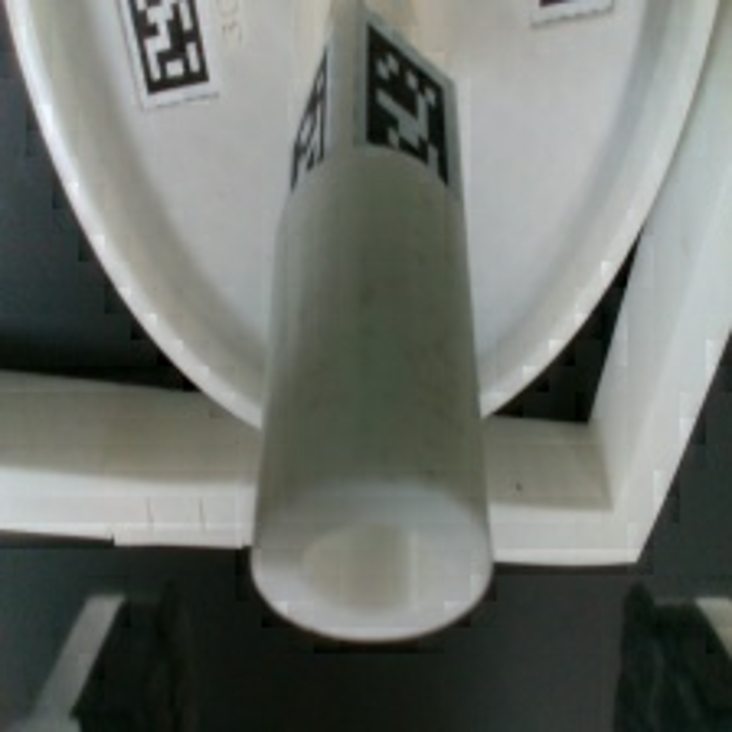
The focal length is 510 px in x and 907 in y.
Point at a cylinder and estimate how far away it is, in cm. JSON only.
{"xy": [377, 393], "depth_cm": 8.0}
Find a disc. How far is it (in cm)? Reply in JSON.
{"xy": [116, 214], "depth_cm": 17.3}
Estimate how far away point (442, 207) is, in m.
0.10
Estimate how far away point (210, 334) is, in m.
0.19
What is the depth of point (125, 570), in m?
0.26
